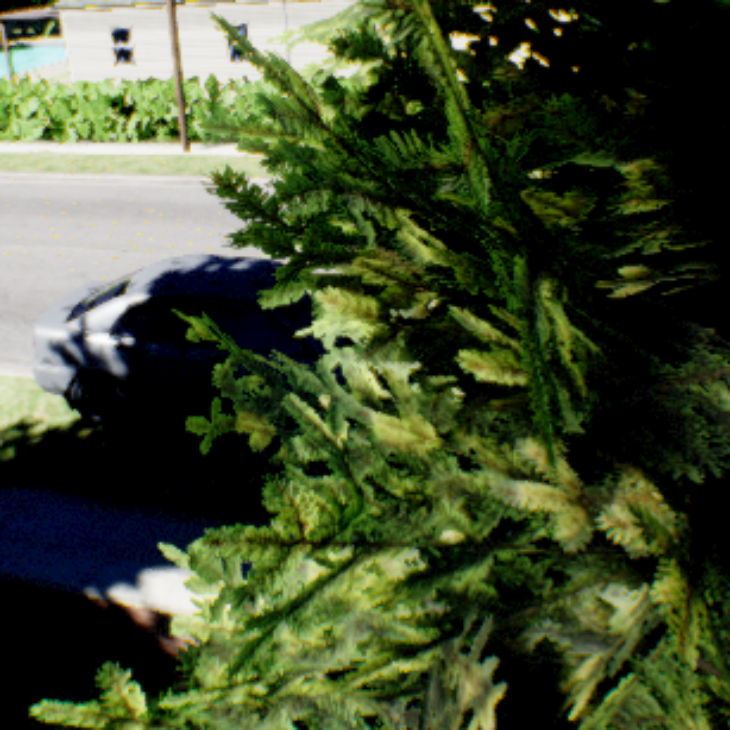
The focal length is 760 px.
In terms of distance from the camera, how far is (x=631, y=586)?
110 inches

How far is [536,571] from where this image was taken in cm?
271

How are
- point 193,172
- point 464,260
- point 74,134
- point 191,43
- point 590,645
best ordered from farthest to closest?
point 191,43 > point 74,134 > point 193,172 > point 590,645 > point 464,260

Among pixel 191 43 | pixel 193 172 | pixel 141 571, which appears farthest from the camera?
pixel 191 43

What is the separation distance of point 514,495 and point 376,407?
705mm

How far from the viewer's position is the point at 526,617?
110 inches

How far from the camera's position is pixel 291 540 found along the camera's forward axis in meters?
2.13

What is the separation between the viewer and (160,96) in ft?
65.0

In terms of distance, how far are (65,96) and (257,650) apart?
21.3m

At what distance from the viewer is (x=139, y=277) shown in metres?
8.63

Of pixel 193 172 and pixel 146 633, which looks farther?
pixel 193 172

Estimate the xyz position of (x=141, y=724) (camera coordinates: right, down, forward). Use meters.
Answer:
(-0.77, 1.18, 2.73)

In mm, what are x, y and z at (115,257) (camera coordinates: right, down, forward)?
(-4594, -1961, 13389)

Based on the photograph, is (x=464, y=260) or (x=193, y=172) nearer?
(x=464, y=260)

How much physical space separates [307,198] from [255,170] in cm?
1759

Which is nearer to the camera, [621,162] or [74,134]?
[621,162]

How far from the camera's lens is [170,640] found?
5.94 meters

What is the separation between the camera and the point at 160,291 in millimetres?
8198

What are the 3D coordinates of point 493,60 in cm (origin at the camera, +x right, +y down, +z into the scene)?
(41, -99, 241)

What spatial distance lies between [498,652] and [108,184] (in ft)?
56.1

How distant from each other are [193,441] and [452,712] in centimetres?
646

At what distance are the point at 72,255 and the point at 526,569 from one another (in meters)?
12.7

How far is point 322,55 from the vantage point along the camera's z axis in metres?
27.4
